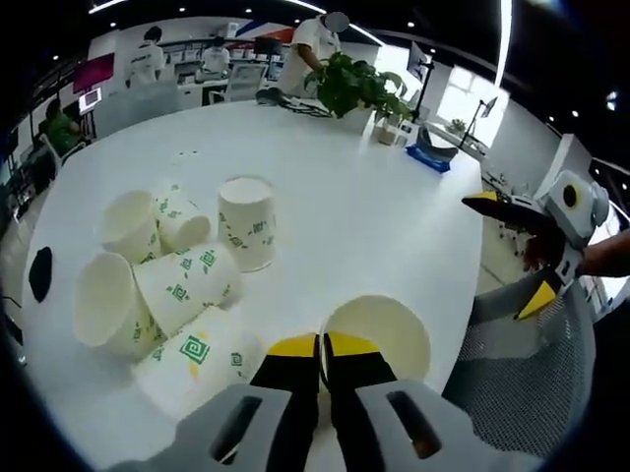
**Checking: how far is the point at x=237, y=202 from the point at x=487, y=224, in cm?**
~328.8 centimetres

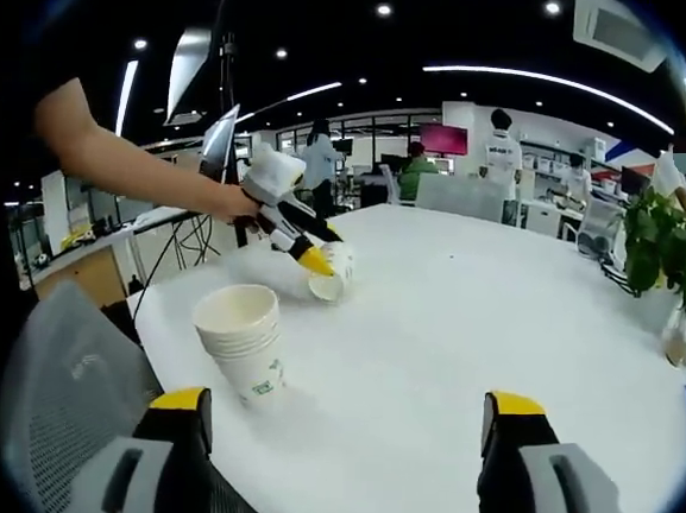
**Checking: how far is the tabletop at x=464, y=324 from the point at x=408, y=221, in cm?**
~65.3 centimetres

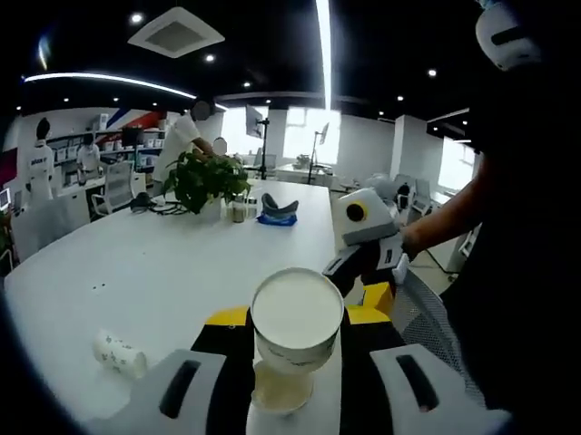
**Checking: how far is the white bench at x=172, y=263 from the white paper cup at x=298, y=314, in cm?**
~54.3 centimetres

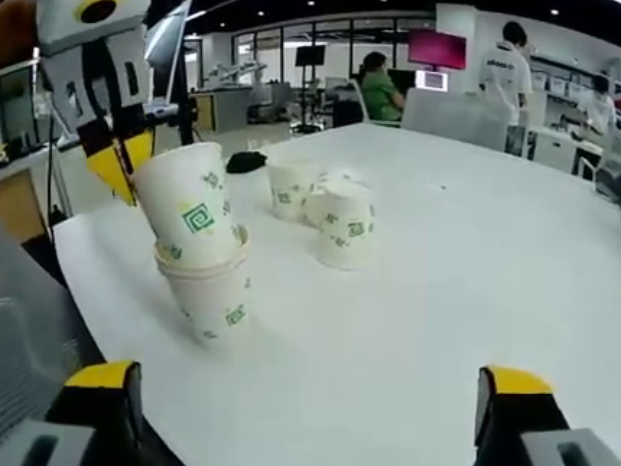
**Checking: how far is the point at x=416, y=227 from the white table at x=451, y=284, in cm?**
~14.2 centimetres

